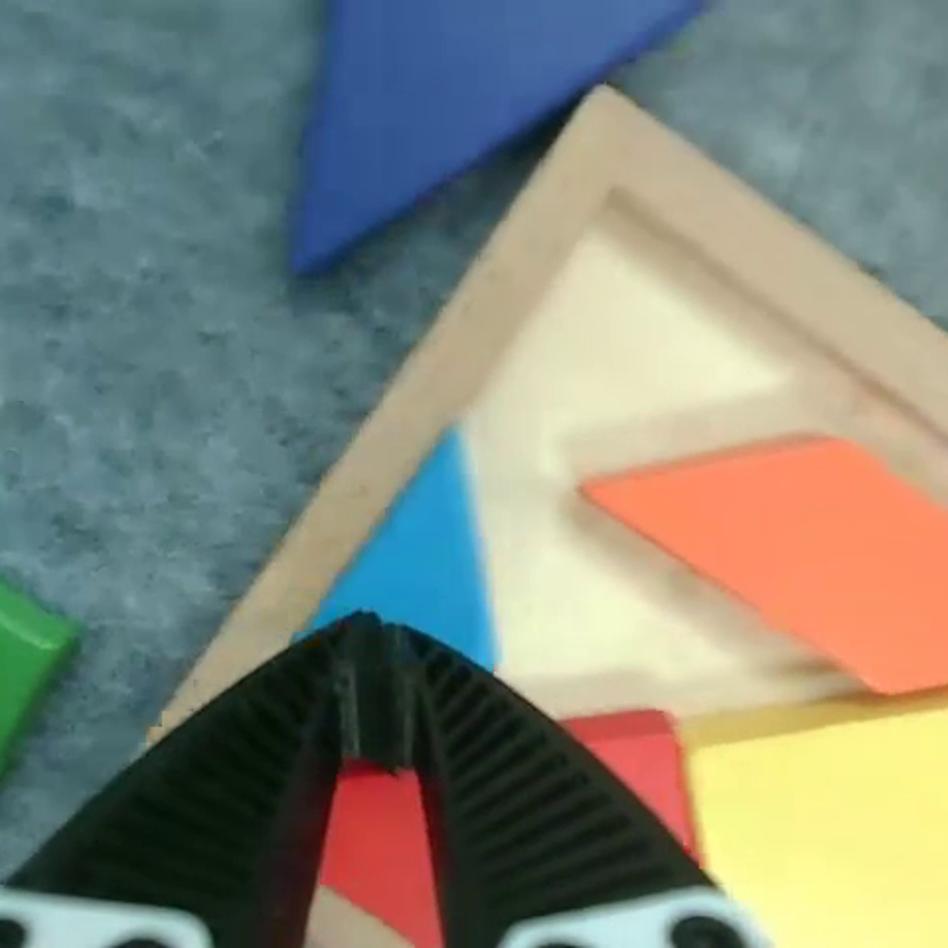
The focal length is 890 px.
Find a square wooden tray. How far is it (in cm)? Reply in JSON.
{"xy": [435, 386], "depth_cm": 11.6}
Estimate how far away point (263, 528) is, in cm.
12.8
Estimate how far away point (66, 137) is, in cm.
12.0
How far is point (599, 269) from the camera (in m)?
0.118
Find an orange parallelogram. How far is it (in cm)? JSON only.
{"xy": [830, 555], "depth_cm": 11.7}
